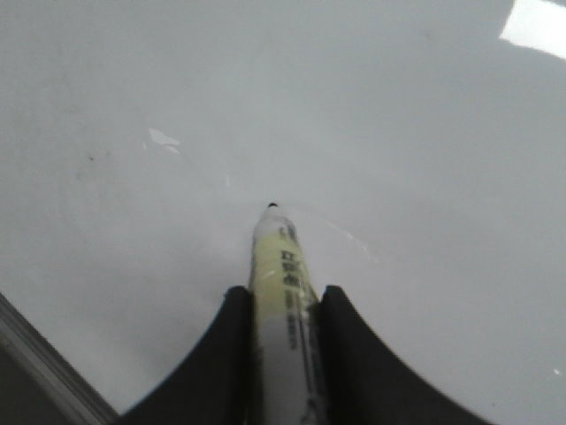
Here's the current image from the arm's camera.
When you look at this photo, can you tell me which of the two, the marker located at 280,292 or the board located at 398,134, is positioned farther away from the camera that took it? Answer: board
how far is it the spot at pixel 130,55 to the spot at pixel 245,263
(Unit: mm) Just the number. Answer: 117
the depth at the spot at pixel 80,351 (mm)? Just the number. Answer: 214
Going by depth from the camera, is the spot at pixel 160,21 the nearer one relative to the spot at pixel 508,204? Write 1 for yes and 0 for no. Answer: 0
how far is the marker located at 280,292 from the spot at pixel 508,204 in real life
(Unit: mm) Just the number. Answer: 94
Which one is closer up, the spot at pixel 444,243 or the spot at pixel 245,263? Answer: spot at pixel 444,243
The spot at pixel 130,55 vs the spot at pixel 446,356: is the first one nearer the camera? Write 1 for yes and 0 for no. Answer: 0
